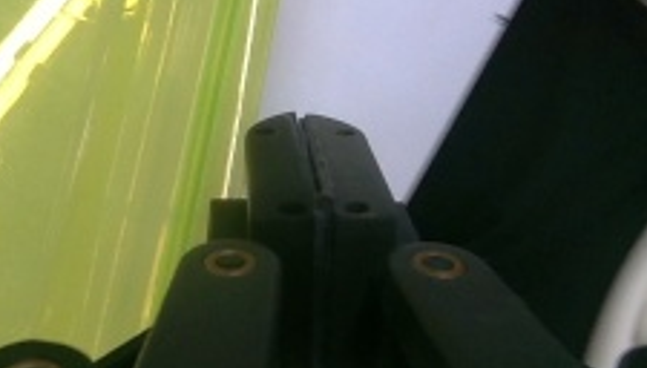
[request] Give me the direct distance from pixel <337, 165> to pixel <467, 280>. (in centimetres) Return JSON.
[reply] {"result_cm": 3.2}
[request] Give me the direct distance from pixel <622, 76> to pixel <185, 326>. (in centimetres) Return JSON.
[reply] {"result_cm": 31.9}
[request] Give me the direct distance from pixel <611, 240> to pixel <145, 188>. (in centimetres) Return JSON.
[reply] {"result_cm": 23.4}
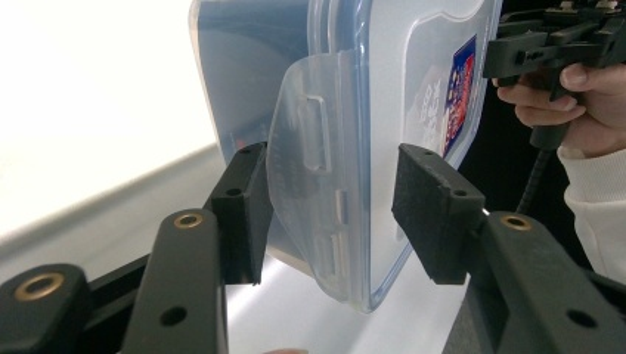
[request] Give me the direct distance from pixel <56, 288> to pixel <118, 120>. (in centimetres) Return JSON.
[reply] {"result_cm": 38.4}
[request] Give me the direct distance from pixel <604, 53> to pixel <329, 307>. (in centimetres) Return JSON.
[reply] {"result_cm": 32.3}
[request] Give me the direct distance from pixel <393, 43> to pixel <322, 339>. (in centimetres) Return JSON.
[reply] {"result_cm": 31.7}
